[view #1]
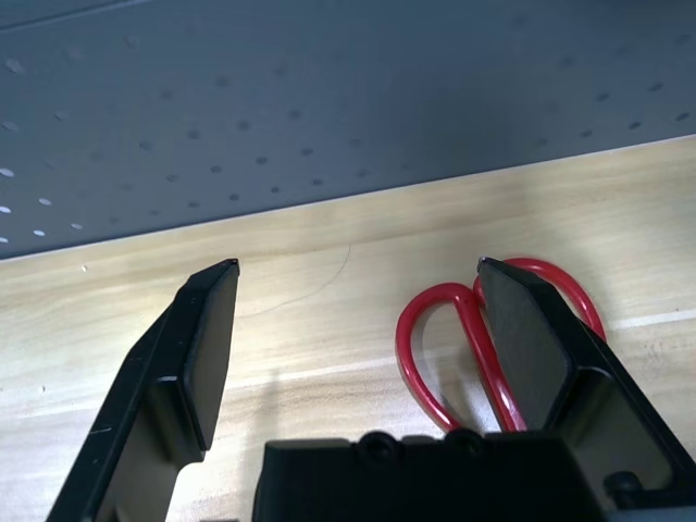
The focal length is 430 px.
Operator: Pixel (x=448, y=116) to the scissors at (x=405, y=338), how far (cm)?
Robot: Around 9.8 cm.
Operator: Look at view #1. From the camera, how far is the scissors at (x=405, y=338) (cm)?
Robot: Around 18.8 cm.
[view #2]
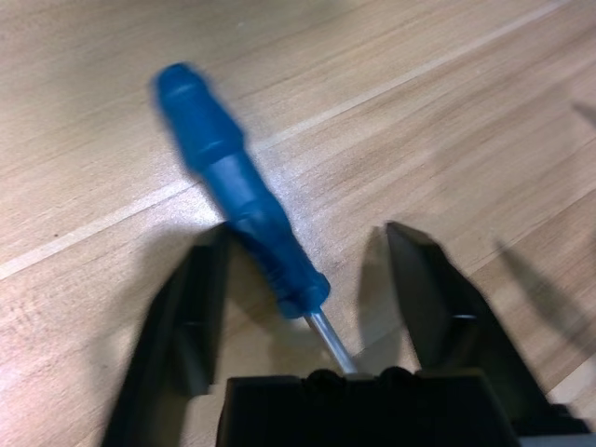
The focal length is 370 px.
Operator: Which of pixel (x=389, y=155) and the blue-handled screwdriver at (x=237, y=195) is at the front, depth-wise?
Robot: The blue-handled screwdriver at (x=237, y=195).
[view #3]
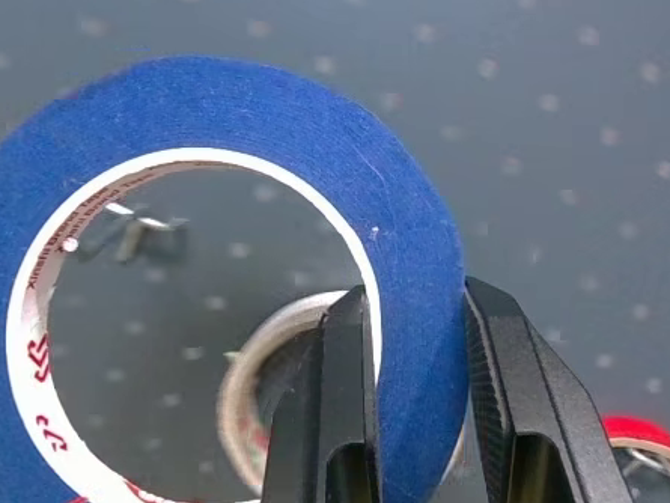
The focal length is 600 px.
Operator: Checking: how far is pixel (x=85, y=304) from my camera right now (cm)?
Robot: Around 18.4 cm.
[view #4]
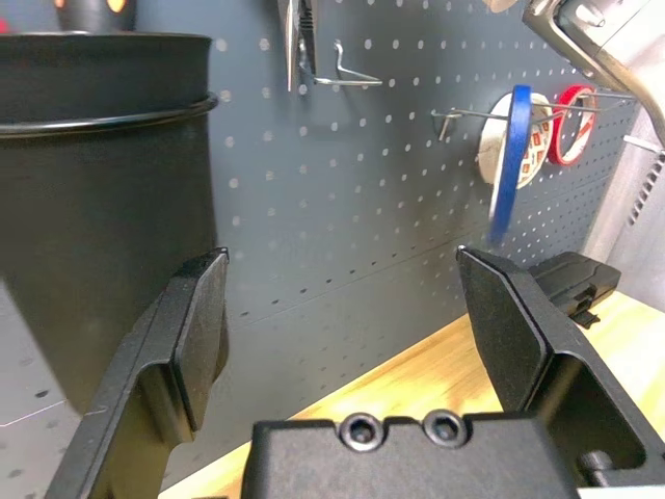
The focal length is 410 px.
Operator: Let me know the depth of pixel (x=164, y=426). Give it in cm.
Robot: Around 8.2 cm.
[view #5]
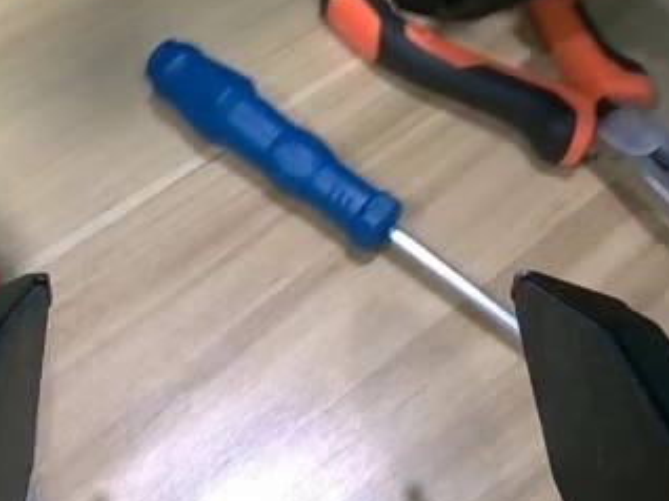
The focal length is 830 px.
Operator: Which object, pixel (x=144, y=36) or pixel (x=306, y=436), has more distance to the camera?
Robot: Pixel (x=144, y=36).
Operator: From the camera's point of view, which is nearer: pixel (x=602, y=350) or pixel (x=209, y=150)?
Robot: Pixel (x=602, y=350).
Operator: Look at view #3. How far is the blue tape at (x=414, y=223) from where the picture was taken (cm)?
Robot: Around 11.6 cm.
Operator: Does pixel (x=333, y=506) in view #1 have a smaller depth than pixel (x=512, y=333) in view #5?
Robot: Yes.
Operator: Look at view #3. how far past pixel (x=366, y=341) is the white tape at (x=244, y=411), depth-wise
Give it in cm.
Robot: Around 6.7 cm.
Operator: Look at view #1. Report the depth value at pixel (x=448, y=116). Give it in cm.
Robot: Around 18.5 cm.
